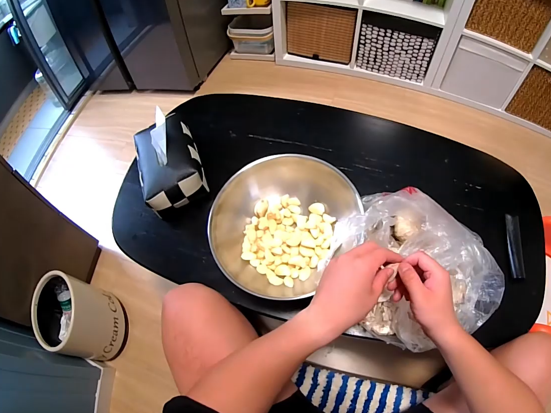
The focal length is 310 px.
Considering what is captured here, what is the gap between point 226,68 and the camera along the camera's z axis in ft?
4.861

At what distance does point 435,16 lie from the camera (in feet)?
3.199

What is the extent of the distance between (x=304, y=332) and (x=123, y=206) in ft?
1.647

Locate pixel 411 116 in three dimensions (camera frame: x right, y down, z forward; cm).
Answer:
(56.2, -39.8, 118.1)

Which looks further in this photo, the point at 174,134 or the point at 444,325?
the point at 174,134

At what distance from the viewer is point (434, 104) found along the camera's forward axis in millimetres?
1210

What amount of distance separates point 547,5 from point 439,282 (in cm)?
122.3

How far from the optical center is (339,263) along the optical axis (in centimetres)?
35.6

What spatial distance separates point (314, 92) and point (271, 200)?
885 millimetres

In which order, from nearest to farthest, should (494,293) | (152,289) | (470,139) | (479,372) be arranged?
(479,372), (494,293), (152,289), (470,139)

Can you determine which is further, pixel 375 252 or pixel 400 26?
pixel 400 26

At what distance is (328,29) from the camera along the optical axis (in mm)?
1196

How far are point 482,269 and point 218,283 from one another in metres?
0.455

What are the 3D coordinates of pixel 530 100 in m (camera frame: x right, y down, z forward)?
(1.137, -0.544, 1.003)

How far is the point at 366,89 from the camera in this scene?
1.277 meters

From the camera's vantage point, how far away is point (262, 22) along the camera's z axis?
64.01 inches

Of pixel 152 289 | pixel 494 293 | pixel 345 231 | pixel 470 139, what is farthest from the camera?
pixel 470 139

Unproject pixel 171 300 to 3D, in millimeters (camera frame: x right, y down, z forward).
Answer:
(-165, 136, 436)

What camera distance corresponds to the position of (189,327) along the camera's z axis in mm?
397

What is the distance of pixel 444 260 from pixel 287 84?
1174mm

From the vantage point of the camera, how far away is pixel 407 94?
124.7 cm

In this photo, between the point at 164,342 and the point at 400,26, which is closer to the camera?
the point at 164,342

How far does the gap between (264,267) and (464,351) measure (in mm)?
345
